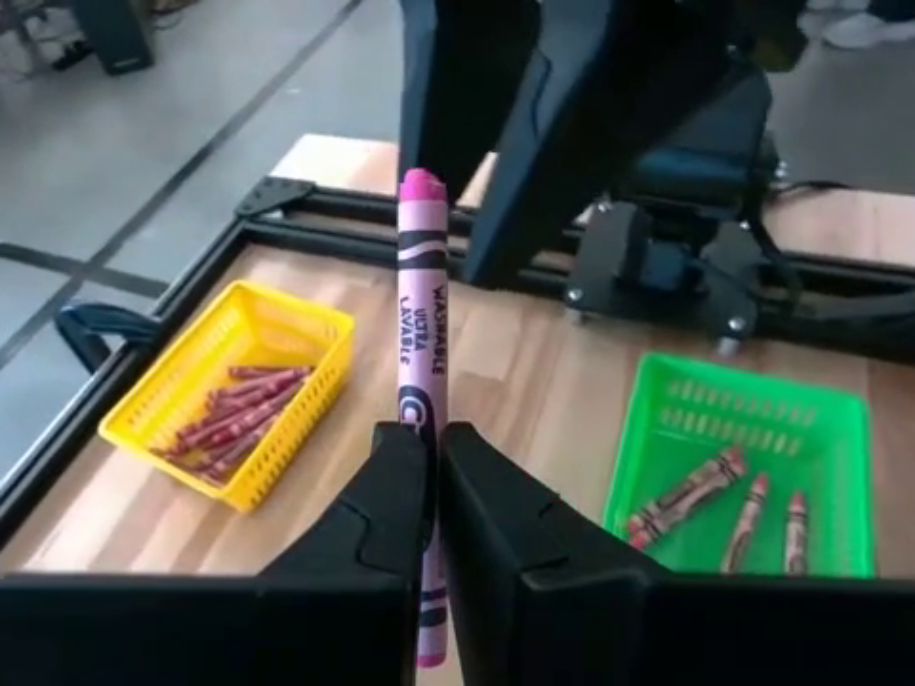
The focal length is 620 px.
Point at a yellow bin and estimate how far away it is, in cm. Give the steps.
Pixel: (262, 326)
Endpoints: (176, 340), (307, 433)
Apparent span = sqrt((307 - 176)^2 + (433 - 340)^2) = 161 px
True span: about 11.7 cm
Distance from the camera = focal length * true span / apparent span = 620 * 11.7 / 161 = 45.1 cm
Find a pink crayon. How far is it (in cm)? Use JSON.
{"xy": [422, 191], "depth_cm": 10.2}
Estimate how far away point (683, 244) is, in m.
0.410
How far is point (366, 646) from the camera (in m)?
0.035
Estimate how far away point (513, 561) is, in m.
0.061
